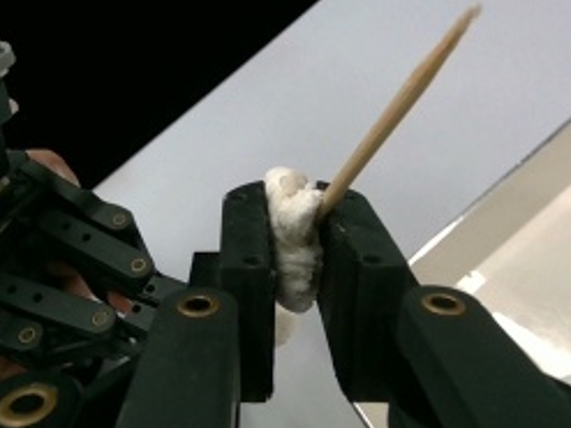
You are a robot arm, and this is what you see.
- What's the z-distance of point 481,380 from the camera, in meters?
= 0.057
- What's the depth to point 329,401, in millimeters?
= 189
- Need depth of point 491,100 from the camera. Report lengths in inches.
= 9.8
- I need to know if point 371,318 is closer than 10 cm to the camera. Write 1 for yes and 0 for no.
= 1
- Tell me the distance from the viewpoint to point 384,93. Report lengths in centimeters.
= 30.7
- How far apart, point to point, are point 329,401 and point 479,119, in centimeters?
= 14.8
